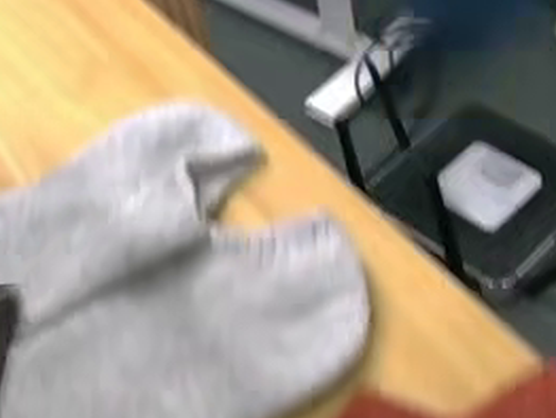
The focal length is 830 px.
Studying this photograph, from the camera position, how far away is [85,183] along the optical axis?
0.330 metres

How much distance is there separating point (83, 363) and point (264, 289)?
0.067 m

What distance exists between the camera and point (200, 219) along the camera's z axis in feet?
1.002

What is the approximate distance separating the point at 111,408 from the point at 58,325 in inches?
1.62

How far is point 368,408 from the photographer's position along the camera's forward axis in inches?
10.11

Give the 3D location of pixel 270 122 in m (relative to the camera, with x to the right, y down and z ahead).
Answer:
(-0.004, -0.036, 0.342)

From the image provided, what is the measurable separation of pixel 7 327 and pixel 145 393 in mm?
178

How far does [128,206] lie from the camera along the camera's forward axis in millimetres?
318

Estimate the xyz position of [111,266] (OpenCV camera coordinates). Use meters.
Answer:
(-0.062, 0.021, 0.303)

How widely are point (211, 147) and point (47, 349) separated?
0.098 m

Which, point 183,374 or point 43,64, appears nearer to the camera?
point 183,374

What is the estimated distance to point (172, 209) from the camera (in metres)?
0.310

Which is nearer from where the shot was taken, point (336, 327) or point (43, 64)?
point (336, 327)

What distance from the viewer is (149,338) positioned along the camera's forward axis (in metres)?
0.283

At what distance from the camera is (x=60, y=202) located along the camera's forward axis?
32.8 cm

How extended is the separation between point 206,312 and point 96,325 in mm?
40

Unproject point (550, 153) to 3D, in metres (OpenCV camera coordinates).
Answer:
(0.339, -0.069, 1.046)

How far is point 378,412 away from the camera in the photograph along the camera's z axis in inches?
10.05

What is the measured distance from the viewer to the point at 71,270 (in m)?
0.307

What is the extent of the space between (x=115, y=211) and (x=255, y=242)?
0.201 ft
